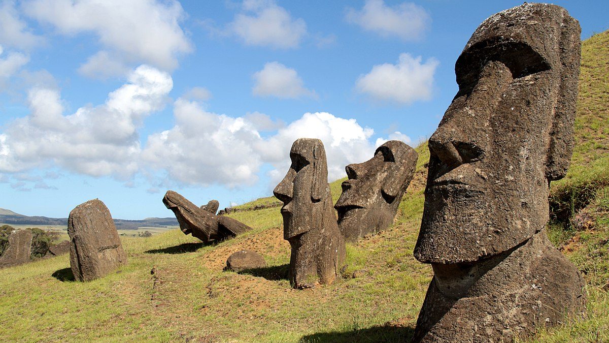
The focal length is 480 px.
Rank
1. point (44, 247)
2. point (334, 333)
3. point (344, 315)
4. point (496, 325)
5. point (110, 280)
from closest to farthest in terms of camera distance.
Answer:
point (496, 325) → point (334, 333) → point (344, 315) → point (110, 280) → point (44, 247)

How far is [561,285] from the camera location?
15.1 ft

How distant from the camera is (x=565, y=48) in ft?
16.6

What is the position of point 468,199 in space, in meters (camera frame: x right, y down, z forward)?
(1.54, 0.27, 4.55)

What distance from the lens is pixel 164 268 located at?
14.8m

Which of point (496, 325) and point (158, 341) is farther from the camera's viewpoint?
point (158, 341)

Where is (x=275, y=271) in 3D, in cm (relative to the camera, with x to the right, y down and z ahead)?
(-77, 266, 1290)

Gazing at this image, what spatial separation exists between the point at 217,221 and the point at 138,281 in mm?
5927

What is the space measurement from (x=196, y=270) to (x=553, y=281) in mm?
11682

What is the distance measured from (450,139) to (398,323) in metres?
3.31

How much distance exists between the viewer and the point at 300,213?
1141 centimetres

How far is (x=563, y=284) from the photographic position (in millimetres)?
4645

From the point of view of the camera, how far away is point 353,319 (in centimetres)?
775

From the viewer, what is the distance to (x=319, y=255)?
1130 centimetres

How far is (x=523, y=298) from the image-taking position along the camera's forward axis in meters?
4.48

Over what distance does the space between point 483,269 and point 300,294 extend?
6.58 m

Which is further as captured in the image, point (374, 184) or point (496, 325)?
point (374, 184)

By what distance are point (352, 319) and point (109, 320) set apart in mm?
6174

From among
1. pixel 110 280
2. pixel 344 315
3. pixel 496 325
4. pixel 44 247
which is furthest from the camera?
pixel 44 247

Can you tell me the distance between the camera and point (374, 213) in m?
14.9

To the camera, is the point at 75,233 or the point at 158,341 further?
the point at 75,233

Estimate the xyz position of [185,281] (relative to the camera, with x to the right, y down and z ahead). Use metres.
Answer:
(-3.29, 3.04, 13.35)

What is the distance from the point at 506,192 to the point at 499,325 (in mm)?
1229
